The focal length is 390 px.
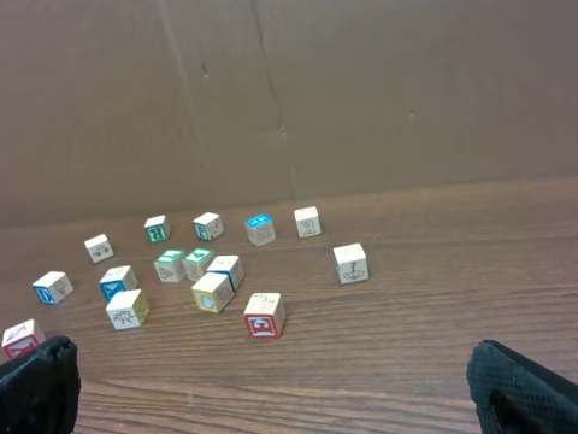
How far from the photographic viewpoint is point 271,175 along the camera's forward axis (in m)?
0.652

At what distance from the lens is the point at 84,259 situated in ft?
2.005

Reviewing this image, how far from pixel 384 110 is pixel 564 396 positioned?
0.540m

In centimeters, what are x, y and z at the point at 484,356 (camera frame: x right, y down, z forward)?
(4.5, 3.2, 8.9)

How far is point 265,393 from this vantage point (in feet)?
1.033

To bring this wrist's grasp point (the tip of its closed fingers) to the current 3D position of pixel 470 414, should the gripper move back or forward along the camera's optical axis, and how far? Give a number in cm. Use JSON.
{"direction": "forward", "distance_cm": 17.1}

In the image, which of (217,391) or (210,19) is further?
(210,19)

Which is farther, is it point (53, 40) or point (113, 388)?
point (53, 40)

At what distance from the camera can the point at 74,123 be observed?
2.305ft

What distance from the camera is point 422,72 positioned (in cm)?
53.4

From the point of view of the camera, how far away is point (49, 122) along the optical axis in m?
0.717

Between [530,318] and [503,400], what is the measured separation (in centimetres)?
29.7

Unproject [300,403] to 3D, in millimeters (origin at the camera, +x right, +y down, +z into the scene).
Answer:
(9, 143, 300)

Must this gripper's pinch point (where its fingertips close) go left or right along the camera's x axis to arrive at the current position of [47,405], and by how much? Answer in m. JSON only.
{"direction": "left", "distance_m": 0.050}

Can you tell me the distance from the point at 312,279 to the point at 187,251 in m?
0.215

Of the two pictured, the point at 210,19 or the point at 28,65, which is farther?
the point at 28,65

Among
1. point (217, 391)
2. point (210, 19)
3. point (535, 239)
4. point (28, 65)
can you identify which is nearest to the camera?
point (217, 391)

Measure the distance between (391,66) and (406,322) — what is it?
355 mm

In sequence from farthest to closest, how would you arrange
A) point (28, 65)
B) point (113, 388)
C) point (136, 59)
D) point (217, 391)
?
point (28, 65) → point (136, 59) → point (113, 388) → point (217, 391)

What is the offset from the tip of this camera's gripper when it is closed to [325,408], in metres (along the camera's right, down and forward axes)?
(0.029, 0.108, 0.197)

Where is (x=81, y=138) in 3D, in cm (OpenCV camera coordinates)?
(-38.5, -14.6, 71.4)

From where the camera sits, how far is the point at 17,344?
1.306 feet

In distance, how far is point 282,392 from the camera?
31.3 cm

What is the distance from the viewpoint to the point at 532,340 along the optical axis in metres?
0.309

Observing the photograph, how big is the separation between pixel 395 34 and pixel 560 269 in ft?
1.141

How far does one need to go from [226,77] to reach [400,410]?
1.647 ft

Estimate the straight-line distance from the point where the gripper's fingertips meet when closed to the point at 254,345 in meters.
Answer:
0.287
